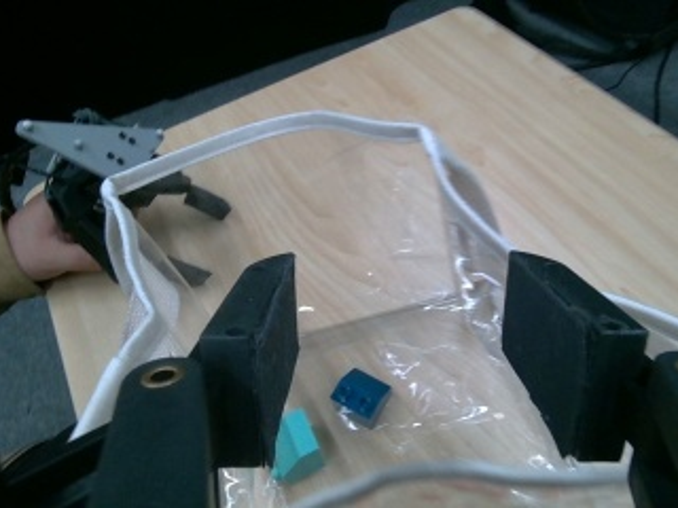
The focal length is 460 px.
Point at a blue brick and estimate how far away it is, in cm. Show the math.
Pixel: (359, 394)
Edge pixels: (338, 386), (381, 408)
Apparent size = √((381 − 338)² + (408 − 386)²) = 48 px
Physical size ≈ 3.3 cm
Depth = focal length × physical size / apparent size = 460 × 3.3 / 48 = 31.6 cm
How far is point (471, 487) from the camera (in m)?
0.301
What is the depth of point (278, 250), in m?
0.418
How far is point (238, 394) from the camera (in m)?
0.070
